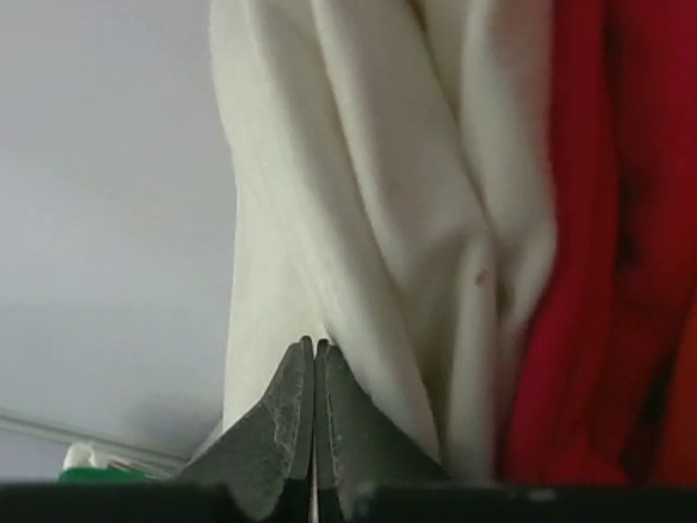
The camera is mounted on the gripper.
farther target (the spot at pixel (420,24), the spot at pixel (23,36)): the spot at pixel (23,36)
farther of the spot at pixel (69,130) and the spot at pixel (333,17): the spot at pixel (69,130)
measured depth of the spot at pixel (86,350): 70 cm
